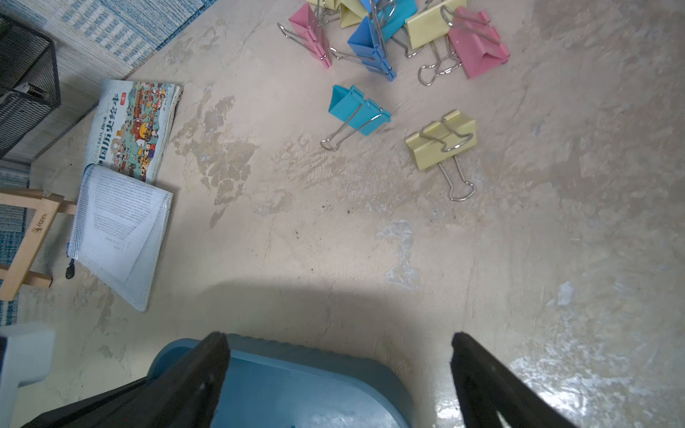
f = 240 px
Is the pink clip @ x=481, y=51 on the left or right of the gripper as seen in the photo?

right

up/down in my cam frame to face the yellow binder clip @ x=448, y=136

up

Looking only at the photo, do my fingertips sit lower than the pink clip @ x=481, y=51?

yes

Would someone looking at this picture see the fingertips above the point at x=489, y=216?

no

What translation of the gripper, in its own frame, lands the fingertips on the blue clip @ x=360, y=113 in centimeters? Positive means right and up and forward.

(1.8, 6.4, 17.8)

